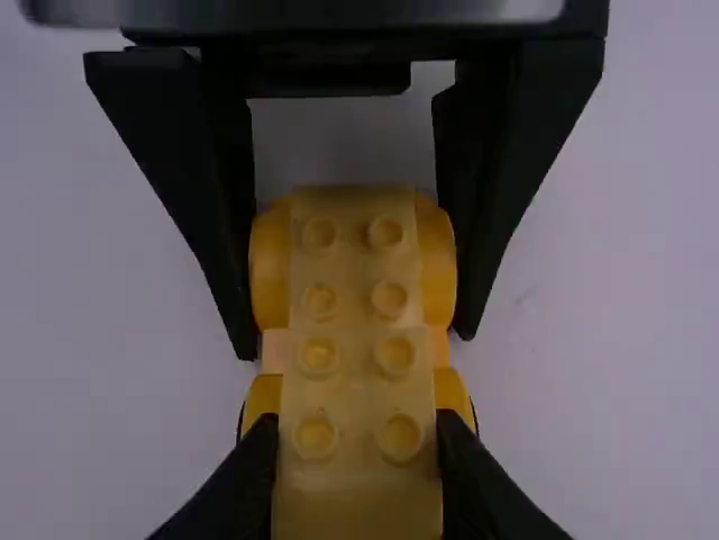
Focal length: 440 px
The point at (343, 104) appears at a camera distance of 170 millimeters.
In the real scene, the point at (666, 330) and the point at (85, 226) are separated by 200 millimeters, point to point.
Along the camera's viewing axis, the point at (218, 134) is 91 millimeters out.
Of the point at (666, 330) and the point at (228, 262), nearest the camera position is the point at (228, 262).
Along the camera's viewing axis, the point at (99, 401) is 133 millimeters out.
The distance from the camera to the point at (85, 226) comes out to 150 millimeters.
